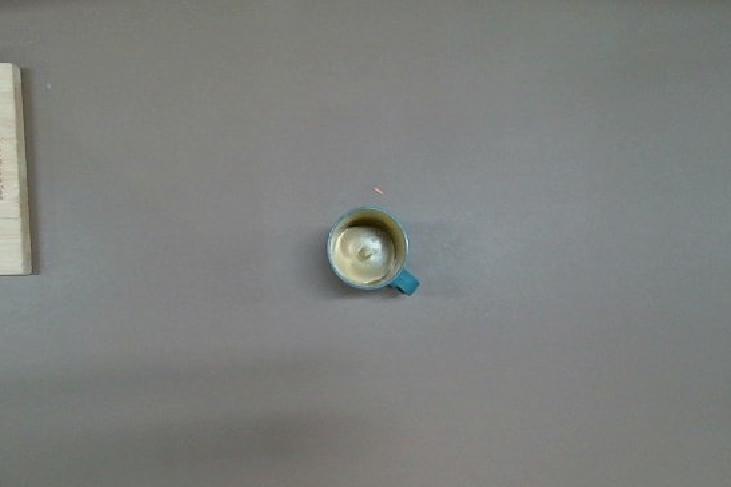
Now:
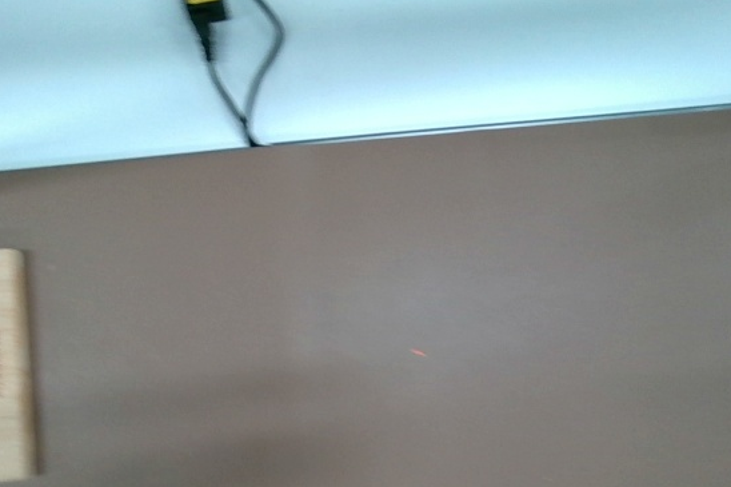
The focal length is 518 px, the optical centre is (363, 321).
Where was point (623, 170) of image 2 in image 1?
[587, 34]
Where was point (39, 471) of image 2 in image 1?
[35, 270]
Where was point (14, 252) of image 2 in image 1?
[13, 67]
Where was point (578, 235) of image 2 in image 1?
[536, 93]
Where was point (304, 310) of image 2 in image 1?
[278, 143]
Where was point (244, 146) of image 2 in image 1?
out of view
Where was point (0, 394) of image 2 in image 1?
[2, 196]
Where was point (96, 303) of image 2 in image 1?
[89, 123]
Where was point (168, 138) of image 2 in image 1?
out of view
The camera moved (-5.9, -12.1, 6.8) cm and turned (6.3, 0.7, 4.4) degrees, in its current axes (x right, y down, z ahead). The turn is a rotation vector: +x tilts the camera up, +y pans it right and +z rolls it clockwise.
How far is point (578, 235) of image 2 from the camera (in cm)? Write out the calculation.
Same point in image 1: (536, 93)
Lens distortion: small
With the camera's turn undone = (536, 93) rotated by (-6.3, -0.7, -4.4) degrees = (507, 147)
Shift in y = 147 - 235 = -88 px
Pixels from centre = 147 - 321 = -174 px
Depth = (focal length * move down - pixels from centre * move ahead) / shift = (518 * (-12.1) - (-174) * 6.8) / (-88) = (-6267.8 - (-1183.2)) / (-88) = -5084.6 / (-88) = 57.8 cm
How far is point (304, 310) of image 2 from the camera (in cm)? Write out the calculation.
Same point in image 1: (278, 143)
Lens distortion: small
With the camera's turn undone = (278, 143) rotated by (-6.3, -0.7, -4.4) degrees = (263, 211)
Shift in y = 211 - 310 = -99 px
Pixels from centre = 211 - 321 = -110 px
Depth = (focal length * move down - pixels from centre * move ahead) / shift = (518 * (-12.1) - (-110) * 6.8) / (-99) = (-6267.8 - (-748)) / (-99) = -5519.8 / (-99) = 55.8 cm
